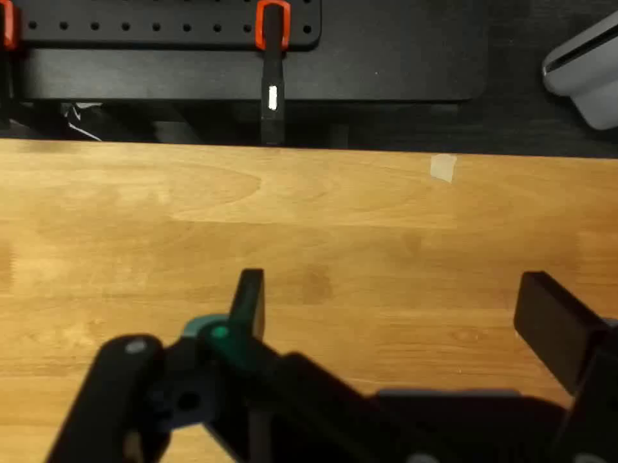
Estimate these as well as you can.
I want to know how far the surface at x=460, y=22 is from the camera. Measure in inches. approximately 16.8 inches
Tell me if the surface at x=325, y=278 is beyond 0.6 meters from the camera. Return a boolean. false
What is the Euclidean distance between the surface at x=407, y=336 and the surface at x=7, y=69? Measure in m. approximately 0.425 meters
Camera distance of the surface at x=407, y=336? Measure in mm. approximately 451 millimeters
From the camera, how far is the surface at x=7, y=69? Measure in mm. approximately 395 millimeters
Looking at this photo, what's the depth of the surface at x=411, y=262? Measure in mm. approximately 449 millimeters
